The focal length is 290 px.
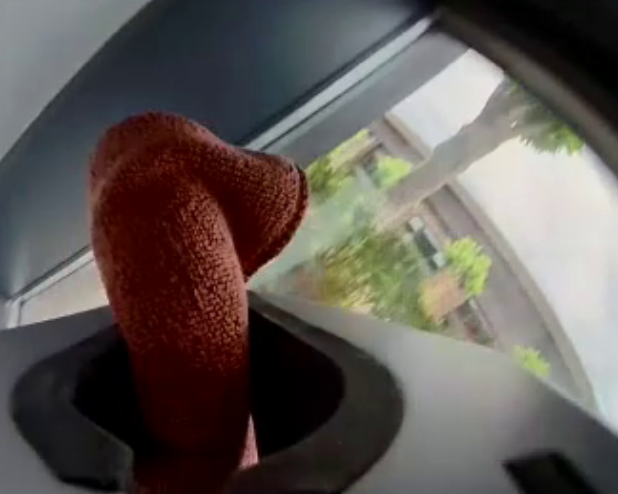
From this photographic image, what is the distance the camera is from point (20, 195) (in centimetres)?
15.5

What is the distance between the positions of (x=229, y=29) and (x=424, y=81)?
146 millimetres

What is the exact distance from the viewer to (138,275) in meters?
0.06

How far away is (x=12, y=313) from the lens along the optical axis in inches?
10.44

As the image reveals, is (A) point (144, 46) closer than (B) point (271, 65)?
Yes

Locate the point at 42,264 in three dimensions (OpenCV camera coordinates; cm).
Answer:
(-27.1, 4.1, 23.1)

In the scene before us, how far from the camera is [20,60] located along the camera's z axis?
10.1cm

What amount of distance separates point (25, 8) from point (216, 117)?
15.5 centimetres

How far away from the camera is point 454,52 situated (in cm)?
18.6

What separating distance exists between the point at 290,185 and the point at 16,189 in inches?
8.82

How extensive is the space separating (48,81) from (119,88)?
6.9 centimetres

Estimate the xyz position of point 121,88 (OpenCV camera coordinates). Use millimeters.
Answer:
(-111, -91, 129)

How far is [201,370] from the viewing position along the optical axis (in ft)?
0.24

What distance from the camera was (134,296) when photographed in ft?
0.21

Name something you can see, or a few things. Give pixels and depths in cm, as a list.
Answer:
- cloth (184, 241): 6.7 cm

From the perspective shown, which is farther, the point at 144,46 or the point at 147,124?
the point at 144,46

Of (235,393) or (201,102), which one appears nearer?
(235,393)

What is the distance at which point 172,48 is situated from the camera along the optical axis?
12.4 centimetres
